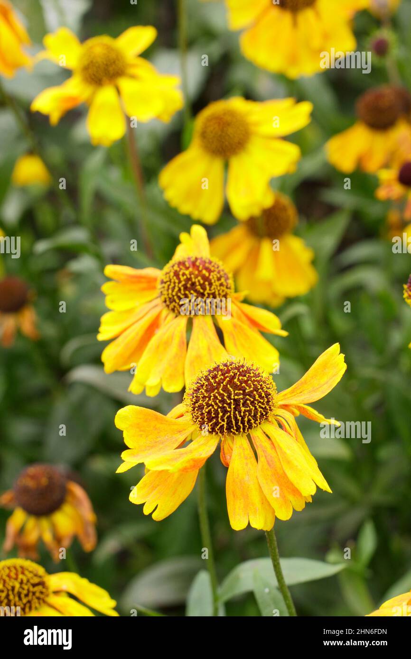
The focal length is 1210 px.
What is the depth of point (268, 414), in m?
0.27
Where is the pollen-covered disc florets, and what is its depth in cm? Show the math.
Location: (231, 397)
Endpoints: (187, 407), (275, 388)
Size in the image = √((275 − 187)² + (407 − 388)²) = 90 px
True size ≈ 2.0 cm
Distance = focal length × true size / size in the image = 1210 × 2.0 / 90 = 26.9 cm
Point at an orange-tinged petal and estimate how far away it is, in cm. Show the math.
Location: (246, 490)
Endpoints: (236, 435), (255, 528)
Size in the image = √((255 − 236)² + (528 − 435)²) = 95 px
True size ≈ 2.0 cm
Distance = focal length × true size / size in the image = 1210 × 2.0 / 95 = 25.5 cm
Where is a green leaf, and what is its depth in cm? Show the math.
Location: (266, 572)
Endpoints: (223, 582), (344, 564)
Size in the image = √((344 − 223)² + (582 − 564)²) = 122 px
True size ≈ 3.1 cm
Distance = focal length × true size / size in the image = 1210 × 3.1 / 122 = 30.7 cm
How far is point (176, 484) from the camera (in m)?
0.26
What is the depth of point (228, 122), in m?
0.41
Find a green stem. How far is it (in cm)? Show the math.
Location: (206, 535)
Endpoints: (200, 470), (217, 615)
Size in the image = √((217 − 200)² + (615 − 470)²) = 146 px
True size ≈ 3.4 cm
Distance = focal length × true size / size in the image = 1210 × 3.4 / 146 = 28.2 cm
